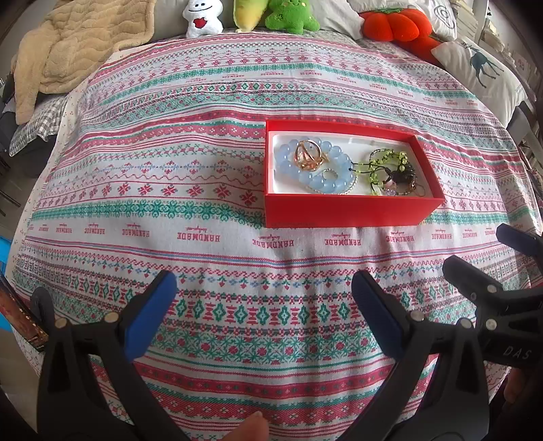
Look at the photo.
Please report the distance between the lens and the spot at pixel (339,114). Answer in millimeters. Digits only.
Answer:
263
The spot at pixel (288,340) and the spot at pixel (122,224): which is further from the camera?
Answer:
spot at pixel (122,224)
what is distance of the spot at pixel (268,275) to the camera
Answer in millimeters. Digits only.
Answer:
178
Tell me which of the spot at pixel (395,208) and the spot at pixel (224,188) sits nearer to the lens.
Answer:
spot at pixel (395,208)
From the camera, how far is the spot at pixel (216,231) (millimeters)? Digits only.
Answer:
187
